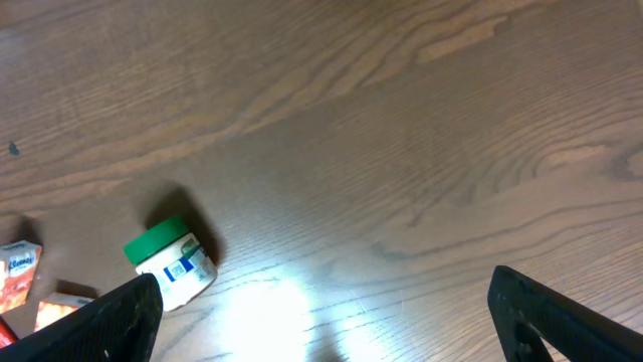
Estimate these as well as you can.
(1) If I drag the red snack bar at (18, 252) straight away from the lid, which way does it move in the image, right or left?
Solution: left
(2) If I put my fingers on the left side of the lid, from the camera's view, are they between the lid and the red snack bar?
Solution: yes
